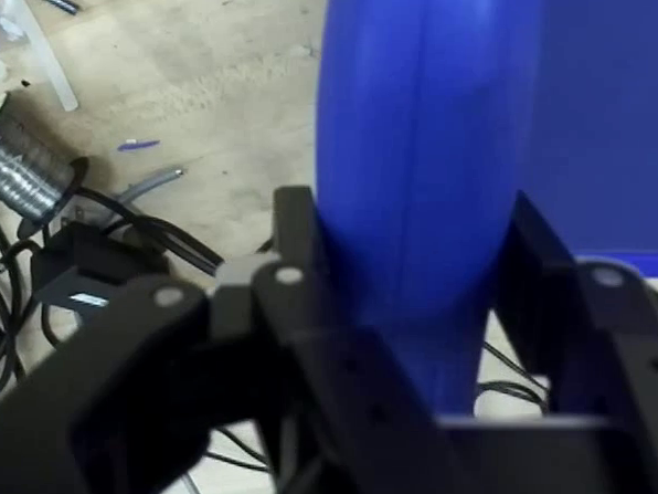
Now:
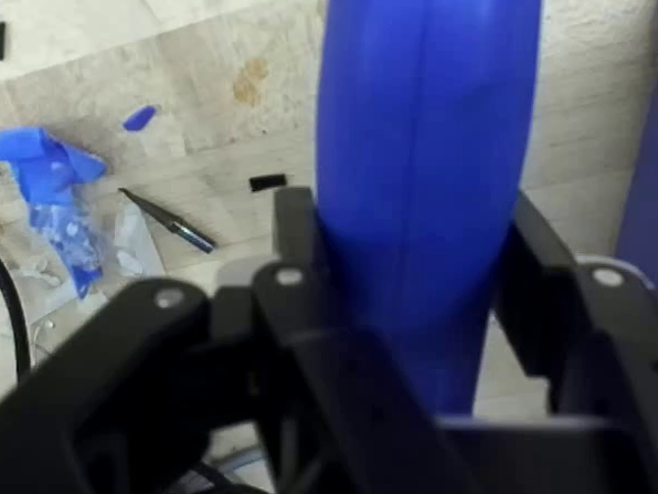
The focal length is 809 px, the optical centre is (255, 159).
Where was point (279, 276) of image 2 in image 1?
on the gripper
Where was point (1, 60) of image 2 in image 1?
out of view
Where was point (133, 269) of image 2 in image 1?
[15, 32]
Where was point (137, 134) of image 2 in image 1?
out of view
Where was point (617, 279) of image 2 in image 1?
on the gripper
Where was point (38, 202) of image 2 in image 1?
out of view
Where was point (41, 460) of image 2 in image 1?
on the gripper
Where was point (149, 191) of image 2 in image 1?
out of view
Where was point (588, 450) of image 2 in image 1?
on the gripper
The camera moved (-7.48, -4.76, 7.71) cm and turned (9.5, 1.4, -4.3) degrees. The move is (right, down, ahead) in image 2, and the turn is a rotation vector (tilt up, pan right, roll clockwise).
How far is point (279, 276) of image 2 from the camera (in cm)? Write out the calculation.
In image 1: it moves with the camera, so can't triangulate
Depth by eye: about 12.7 cm
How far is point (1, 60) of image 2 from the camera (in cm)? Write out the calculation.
In image 1: out of view, so can't triangulate
Depth by eye: about 29.3 cm
